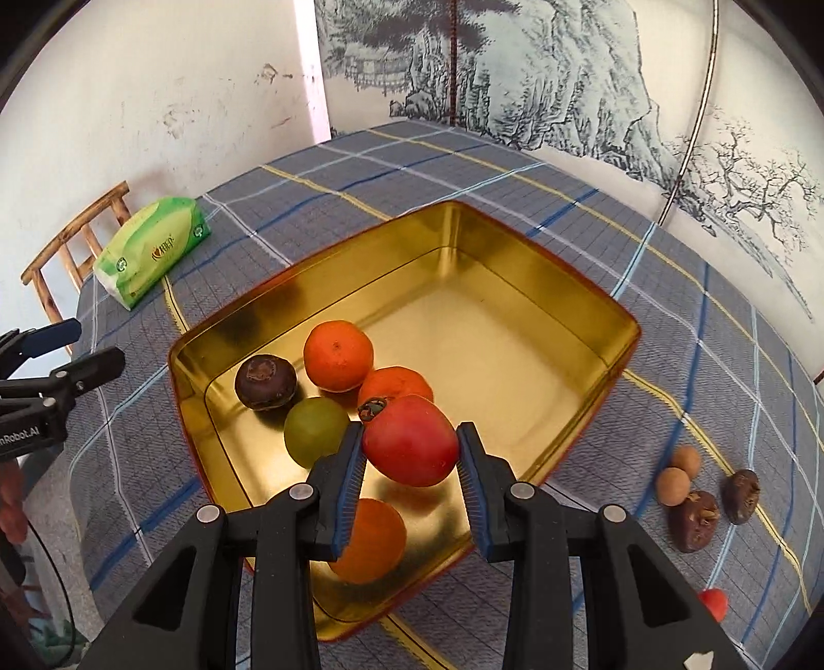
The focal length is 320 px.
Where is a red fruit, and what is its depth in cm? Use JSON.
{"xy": [410, 440], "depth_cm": 10.0}
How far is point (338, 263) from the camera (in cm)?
20.5
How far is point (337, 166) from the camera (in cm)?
39.4
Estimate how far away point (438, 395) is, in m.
0.19
